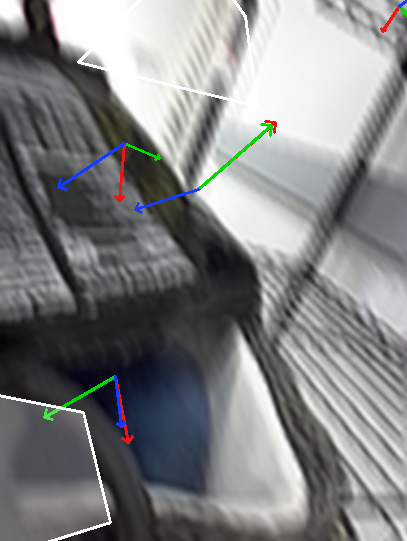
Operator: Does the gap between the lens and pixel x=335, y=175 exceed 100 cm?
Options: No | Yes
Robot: No
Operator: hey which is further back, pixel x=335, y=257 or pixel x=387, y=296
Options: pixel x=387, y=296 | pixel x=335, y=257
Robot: pixel x=335, y=257
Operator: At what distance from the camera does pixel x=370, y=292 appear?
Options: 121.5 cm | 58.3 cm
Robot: 58.3 cm
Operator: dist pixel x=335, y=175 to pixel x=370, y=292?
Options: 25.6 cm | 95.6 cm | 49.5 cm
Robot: 25.6 cm
